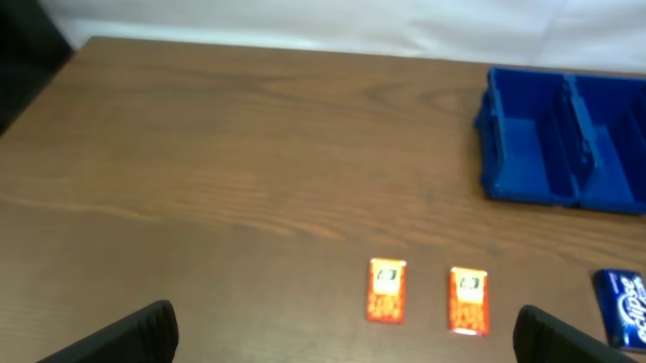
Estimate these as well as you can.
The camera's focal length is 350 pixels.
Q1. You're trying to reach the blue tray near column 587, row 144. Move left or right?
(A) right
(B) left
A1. (A)

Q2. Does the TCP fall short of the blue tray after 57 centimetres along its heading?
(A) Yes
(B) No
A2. (B)

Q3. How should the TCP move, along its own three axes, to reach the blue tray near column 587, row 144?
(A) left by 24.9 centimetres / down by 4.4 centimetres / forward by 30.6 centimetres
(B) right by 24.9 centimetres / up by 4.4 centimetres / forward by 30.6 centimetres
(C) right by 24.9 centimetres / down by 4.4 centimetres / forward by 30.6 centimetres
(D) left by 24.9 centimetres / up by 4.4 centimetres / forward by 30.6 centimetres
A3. (C)

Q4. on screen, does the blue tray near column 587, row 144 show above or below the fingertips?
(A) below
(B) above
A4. (B)

